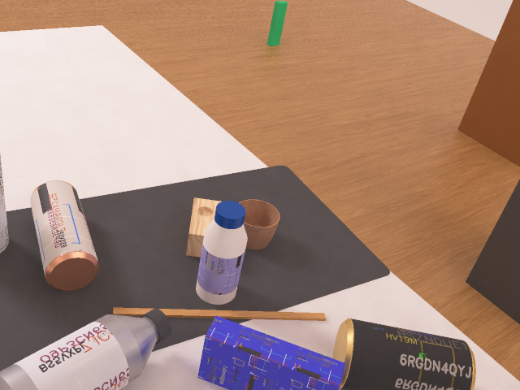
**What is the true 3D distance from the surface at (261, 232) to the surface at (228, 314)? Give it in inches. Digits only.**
4.6

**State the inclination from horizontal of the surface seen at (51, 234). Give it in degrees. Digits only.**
34

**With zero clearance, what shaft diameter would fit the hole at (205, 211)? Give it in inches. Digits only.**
0.8

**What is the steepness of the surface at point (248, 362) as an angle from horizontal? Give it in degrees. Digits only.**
90

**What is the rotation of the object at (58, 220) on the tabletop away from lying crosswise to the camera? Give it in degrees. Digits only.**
66

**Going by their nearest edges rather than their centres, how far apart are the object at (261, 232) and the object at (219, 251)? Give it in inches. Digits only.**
2.2

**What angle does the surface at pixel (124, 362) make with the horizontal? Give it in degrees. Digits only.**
58

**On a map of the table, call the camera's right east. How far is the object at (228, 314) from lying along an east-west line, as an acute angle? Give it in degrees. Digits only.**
8

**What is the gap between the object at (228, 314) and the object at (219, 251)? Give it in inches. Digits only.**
0.4

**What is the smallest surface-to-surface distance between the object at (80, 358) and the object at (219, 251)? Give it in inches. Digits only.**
2.9

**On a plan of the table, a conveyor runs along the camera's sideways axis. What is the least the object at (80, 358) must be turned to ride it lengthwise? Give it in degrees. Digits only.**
46

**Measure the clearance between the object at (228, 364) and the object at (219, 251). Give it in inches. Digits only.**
2.7

